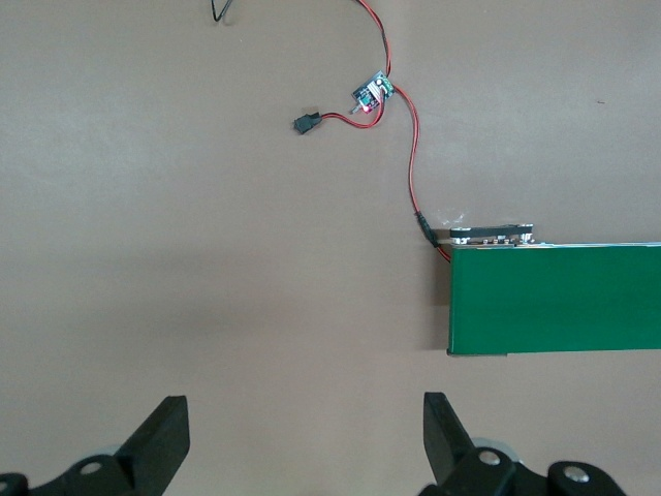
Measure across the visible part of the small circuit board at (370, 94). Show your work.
Actual size: about 6.4 cm
Endpoints: (351, 110), (388, 81)
Size in the image = sqrt((388 - 351)^2 + (110 - 81)^2) = 47 px
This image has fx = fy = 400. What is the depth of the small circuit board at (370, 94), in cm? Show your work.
Distance from the camera = focal length * actual size / size in the image = 400 * 6.4 / 47 = 54.5 cm
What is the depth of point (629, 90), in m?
0.561
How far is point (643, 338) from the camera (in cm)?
54.6
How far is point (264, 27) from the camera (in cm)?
54.5
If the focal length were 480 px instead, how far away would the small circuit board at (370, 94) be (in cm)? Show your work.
Distance from the camera = focal length * actual size / size in the image = 480 * 6.4 / 47 = 65.4 cm
